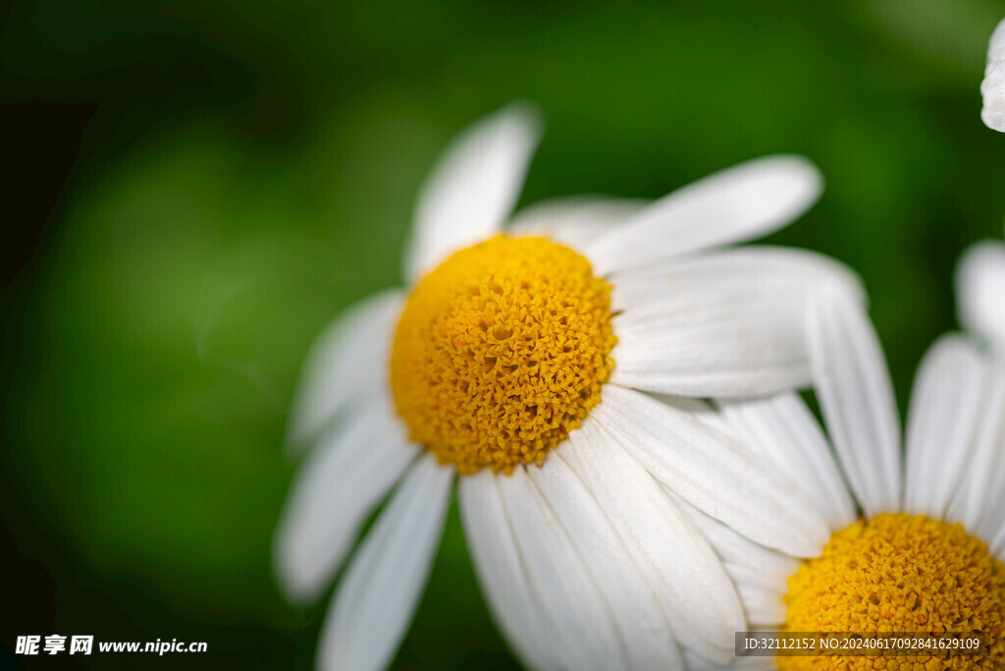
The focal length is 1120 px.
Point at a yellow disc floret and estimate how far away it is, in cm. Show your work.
Location: (502, 352)
Edges: (433, 451), (572, 251)
Span in pixels = √((572 − 433)² + (451 − 251)²) = 244 px
Actual span ≈ 1.4 cm
Depth = focal length × actual span / span in pixels = 1120 × 1.4 / 244 = 6.4 cm
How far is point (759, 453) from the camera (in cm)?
6.3
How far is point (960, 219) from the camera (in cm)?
8.0
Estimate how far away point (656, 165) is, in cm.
8.8
